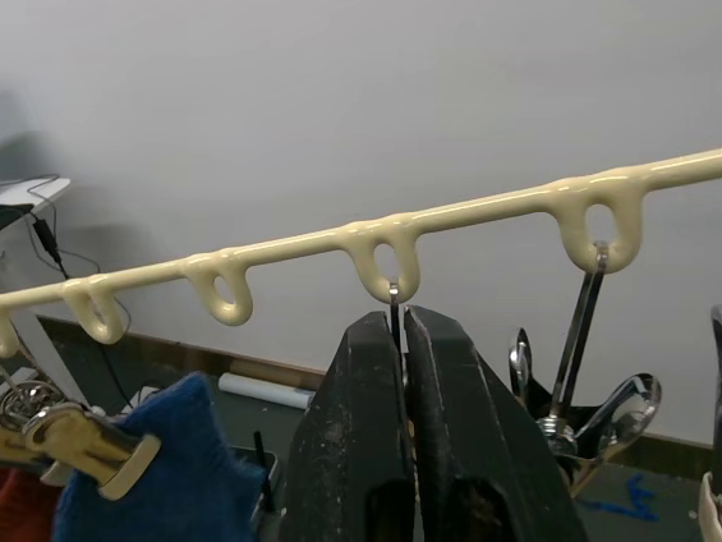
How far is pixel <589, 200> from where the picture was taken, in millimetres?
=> 105 millimetres
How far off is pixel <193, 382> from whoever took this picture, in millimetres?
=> 183 millimetres
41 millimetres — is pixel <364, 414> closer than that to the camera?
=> nope
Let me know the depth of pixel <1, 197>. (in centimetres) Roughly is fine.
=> 96 centimetres
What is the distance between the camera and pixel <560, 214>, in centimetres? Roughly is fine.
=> 11 centimetres
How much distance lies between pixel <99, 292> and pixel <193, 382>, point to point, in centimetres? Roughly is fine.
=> 5 centimetres
